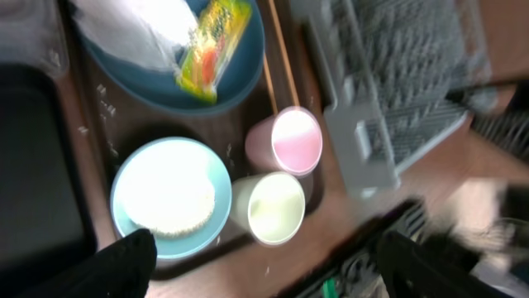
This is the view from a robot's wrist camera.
I need the width of the pink cup. No need to be exact. Spell it out. nine centimetres
Looking at this photo, what's the depth of the pink cup? No need to be exact. Spell it out. thirty-seven centimetres
So how far away from us is the black tray near <131, 123> in this picture? No need to be exact. Spell it out. twenty-nine centimetres
